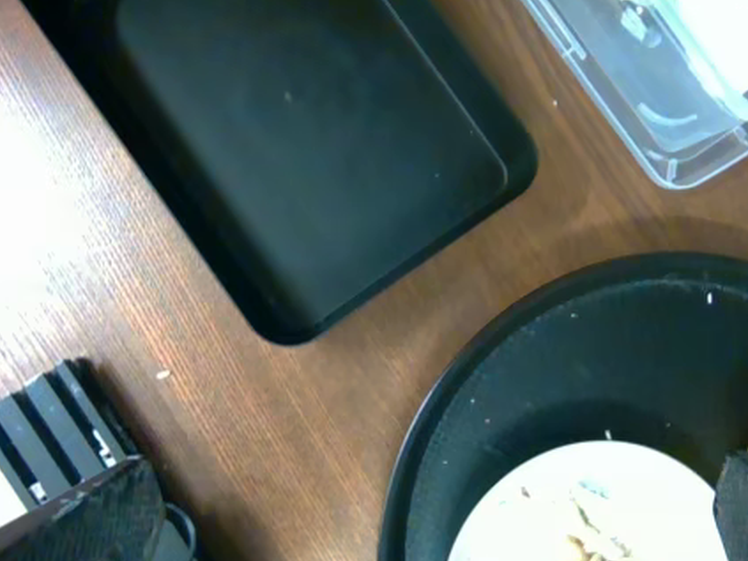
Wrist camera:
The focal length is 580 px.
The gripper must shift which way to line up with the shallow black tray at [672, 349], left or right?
It's right for the shallow black tray at [672, 349].
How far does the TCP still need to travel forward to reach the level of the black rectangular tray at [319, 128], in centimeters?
Around 29.2 cm forward.
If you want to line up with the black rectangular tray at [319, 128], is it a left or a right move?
That's left.
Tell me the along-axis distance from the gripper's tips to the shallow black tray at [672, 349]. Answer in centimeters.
Around 23.9 cm forward.
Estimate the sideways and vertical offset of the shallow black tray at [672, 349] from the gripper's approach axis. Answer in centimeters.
It's 14.6 cm right and 12.6 cm down.
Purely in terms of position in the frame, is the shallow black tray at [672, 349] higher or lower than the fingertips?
In the frame, the shallow black tray at [672, 349] appears higher than the fingertips.
